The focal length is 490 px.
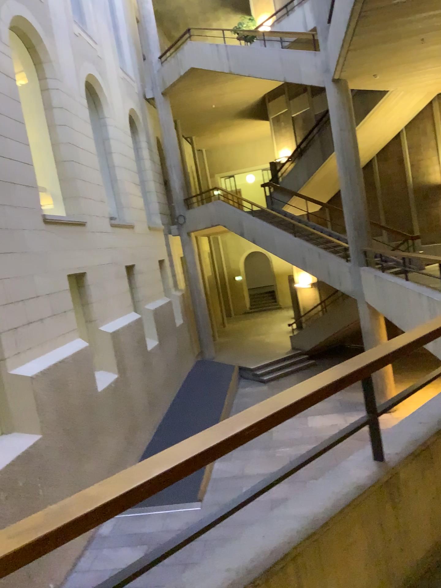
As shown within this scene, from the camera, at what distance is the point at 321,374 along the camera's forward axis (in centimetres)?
184

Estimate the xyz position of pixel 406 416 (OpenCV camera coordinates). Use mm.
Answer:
(915, 627, 2389)

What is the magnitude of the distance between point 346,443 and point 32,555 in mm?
1342

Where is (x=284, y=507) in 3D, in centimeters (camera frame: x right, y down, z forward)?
(24, 82, 181)

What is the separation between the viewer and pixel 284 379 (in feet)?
6.22

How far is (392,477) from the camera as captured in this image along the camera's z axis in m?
1.99

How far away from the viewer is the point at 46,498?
1.22 m

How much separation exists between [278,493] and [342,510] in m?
0.24

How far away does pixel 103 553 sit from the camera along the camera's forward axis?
1293 millimetres

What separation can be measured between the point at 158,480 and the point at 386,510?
111 centimetres

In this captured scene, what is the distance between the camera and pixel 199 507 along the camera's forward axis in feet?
4.83

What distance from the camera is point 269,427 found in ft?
5.25

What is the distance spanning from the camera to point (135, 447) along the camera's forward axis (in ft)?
4.67

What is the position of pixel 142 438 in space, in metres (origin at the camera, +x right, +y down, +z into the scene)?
(-0.23, 0.45, 1.47)

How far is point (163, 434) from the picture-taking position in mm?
1505

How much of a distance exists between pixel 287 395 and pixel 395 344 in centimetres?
68
